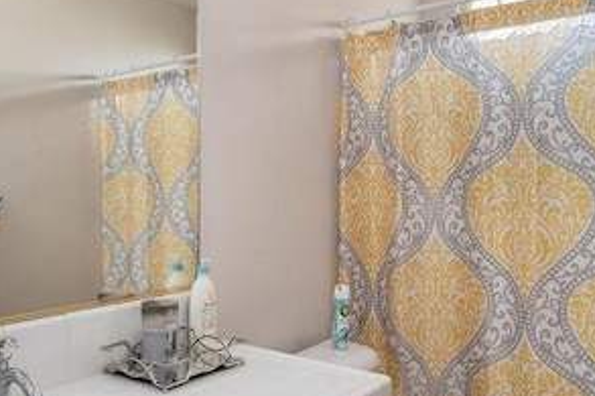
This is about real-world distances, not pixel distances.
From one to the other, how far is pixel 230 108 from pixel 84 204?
1.91ft

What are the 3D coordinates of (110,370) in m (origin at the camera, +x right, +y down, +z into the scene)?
(-0.42, 0.39, 1.22)

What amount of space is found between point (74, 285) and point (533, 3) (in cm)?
156

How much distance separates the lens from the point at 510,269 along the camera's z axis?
1929mm

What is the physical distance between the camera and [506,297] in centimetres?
193

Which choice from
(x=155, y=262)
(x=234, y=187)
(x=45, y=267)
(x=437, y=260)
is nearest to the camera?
(x=45, y=267)

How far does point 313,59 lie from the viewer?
209 cm

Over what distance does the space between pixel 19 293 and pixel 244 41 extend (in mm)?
1009

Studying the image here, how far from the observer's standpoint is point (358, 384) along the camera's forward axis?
4.02ft

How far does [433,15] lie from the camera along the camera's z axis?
294 centimetres

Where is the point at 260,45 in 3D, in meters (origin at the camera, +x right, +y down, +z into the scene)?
(-0.13, -0.46, 1.82)

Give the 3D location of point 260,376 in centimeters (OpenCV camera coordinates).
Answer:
(-9, 39, 126)

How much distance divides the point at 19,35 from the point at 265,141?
2.81 feet

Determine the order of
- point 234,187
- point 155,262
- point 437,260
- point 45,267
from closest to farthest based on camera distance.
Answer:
point 45,267
point 155,262
point 234,187
point 437,260

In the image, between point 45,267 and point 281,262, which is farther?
point 281,262

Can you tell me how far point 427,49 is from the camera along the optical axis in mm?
2072

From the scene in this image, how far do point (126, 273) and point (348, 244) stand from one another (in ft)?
3.36

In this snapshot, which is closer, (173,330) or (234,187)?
(173,330)

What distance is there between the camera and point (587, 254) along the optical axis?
183cm

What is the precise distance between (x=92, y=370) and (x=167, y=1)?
0.93m

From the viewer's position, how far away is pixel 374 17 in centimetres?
236

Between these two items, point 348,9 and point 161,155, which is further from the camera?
point 348,9

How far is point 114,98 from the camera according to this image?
1332 mm
